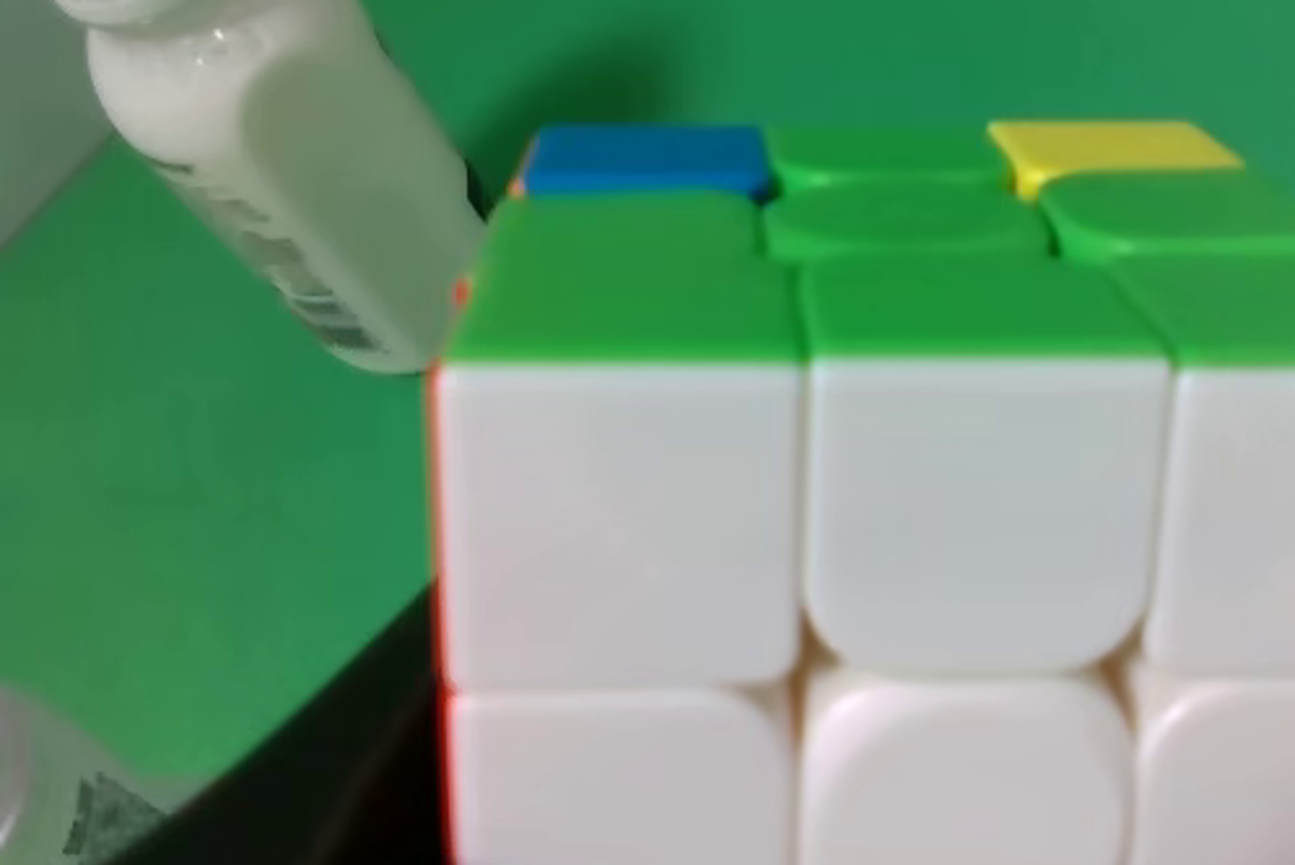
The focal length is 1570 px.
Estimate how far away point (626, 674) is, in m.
0.08
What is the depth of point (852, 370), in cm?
7.7
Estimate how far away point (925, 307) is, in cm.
8.3
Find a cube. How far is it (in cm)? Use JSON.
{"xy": [990, 396], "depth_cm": 7.7}
